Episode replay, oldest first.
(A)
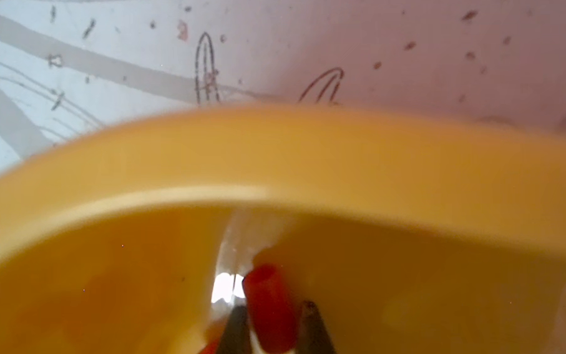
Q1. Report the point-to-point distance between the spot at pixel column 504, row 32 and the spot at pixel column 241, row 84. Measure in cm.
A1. 5.5

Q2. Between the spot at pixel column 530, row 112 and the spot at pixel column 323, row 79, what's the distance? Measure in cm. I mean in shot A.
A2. 4.1

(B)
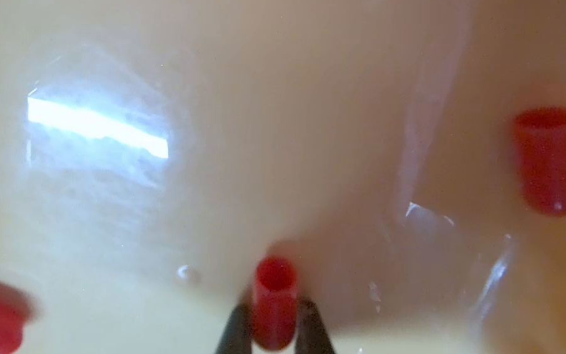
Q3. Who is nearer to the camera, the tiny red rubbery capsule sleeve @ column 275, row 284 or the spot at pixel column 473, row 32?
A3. spot at pixel column 473, row 32

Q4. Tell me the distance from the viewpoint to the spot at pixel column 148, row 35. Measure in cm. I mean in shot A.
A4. 9.5

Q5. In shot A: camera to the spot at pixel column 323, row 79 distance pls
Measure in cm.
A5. 9.0

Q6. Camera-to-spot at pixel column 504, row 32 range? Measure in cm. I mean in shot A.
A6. 8.1

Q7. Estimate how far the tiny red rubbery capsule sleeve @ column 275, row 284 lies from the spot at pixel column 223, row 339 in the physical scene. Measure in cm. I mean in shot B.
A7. 1.4

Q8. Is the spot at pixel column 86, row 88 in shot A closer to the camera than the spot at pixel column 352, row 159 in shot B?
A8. no

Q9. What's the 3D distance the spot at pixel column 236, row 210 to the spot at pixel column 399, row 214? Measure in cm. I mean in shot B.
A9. 3.2

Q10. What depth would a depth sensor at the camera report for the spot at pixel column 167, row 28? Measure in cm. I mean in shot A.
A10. 9.4

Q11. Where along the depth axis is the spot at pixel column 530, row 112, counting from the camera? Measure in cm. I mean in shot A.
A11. 8.4

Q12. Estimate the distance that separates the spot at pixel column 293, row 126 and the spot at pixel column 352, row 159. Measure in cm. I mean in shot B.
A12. 1.3

